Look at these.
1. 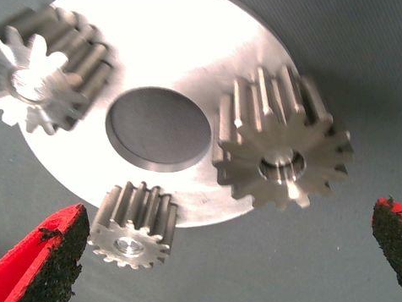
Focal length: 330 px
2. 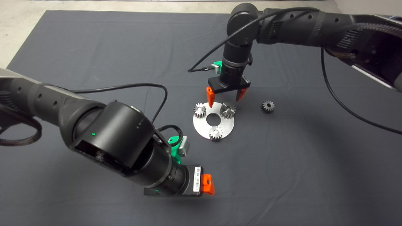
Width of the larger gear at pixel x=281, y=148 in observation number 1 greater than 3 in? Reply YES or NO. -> NO.
